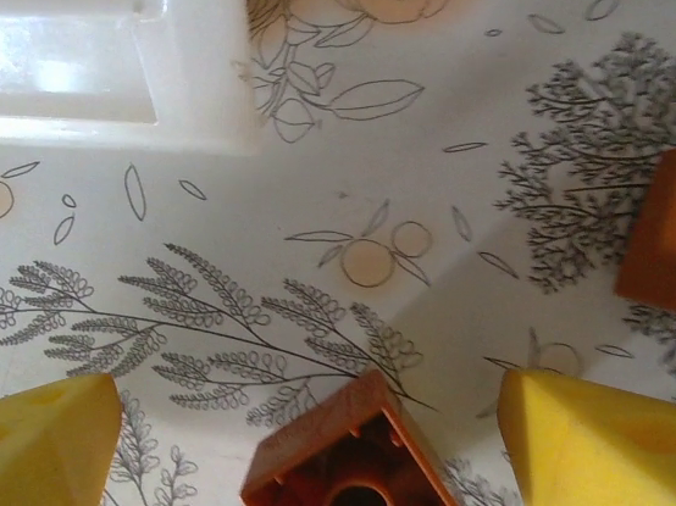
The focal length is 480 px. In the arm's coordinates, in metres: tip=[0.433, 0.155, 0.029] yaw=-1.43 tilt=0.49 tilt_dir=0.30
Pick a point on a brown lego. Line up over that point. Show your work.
Brown lego: pixel (349, 457)
Spot straight below the gripper: (314, 373)
Error right in the image: about 0.008 m
Error up in the image: about -0.010 m
Image right, in the arm's axes = (cos(yaw), sin(yaw)) = (cos(-1.43), sin(-1.43)) = (0.140, -0.990)
Image up, in the arm's axes = (-sin(yaw), cos(yaw)) = (0.990, 0.140)
Move = error right * image right + error up * image up = 0.008 * (0.140, -0.990) + (-0.010) * (0.990, 0.140) = (-0.009, -0.009) m
Goal = tip + move = (0.433, 0.155) + (-0.009, -0.009) = (0.424, 0.146) m
Length of the move = sqrt((-0.009)^2 + (-0.009)^2) = 0.013 m
Already lined up (within 0.02 m)? 0.013 < 0.02, so yes
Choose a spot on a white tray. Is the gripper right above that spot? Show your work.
White tray: pixel (197, 56)
Spot straight below the gripper: (314, 373)
Error right in the image: about -0.013 m
Error up in the image: about 0.055 m
Image right, in the arm's axes = (cos(yaw), sin(yaw)) = (cos(-1.43), sin(-1.43)) = (0.140, -0.990)
Image up, in the arm's axes = (-sin(yaw), cos(yaw)) = (0.990, 0.140)
Move = error right * image right + error up * image up = -0.013 * (0.140, -0.990) + 0.055 * (0.990, 0.140) = (0.053, 0.021) m
Goal = tip + move = (0.433, 0.155) + (0.053, 0.021) = (0.486, 0.176) m
Length of the move = sqrt(0.053^2 + 0.021^2) = 0.057 m
Lined up (within 0.02 m)? 0.057 >= 0.02, so no
